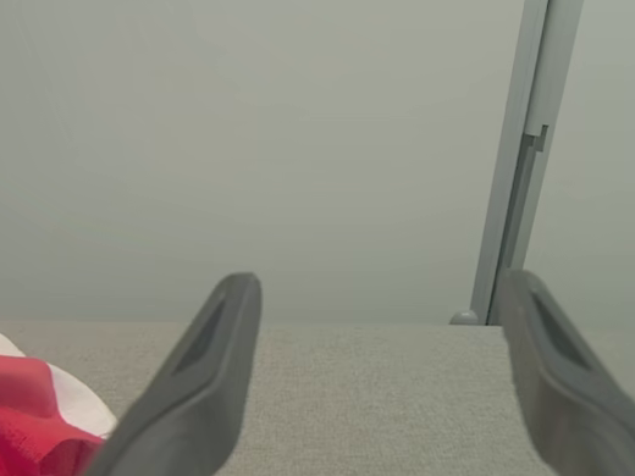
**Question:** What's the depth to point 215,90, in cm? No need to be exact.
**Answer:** 66 cm

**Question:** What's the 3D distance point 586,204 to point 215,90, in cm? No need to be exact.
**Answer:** 49 cm

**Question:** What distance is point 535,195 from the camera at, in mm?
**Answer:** 753 mm

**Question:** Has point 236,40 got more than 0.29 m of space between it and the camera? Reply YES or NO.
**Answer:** YES

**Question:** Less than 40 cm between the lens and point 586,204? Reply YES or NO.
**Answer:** NO

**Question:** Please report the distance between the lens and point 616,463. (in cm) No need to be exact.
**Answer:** 6 cm

